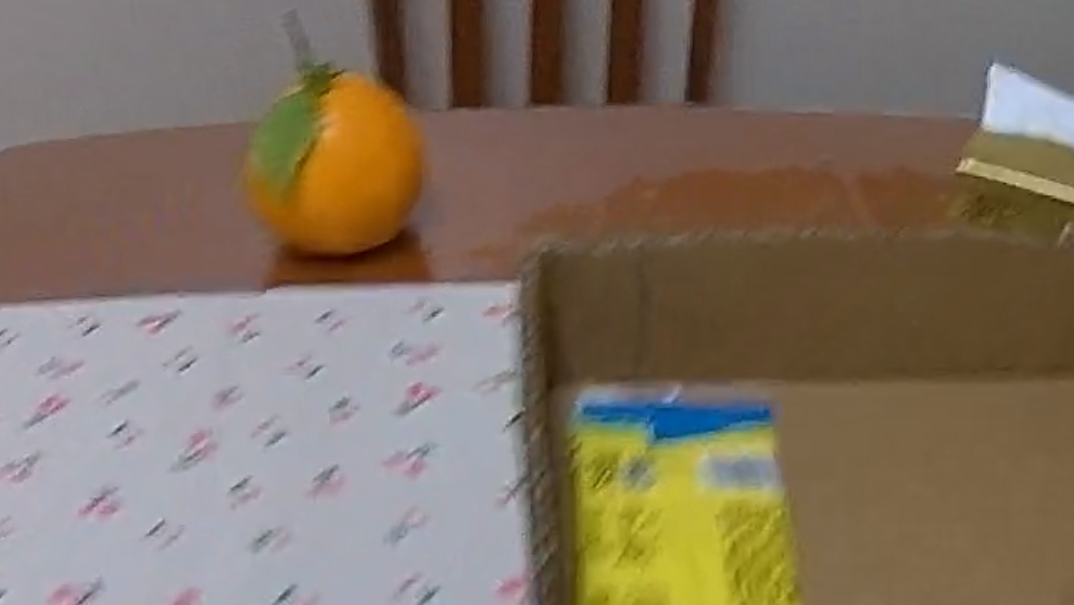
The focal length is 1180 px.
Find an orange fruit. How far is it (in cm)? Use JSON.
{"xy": [331, 177], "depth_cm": 47.3}
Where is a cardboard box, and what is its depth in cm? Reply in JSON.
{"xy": [1013, 575], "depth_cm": 36.4}
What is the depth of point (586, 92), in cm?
122.7
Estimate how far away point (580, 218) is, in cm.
54.3
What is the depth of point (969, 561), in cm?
36.8
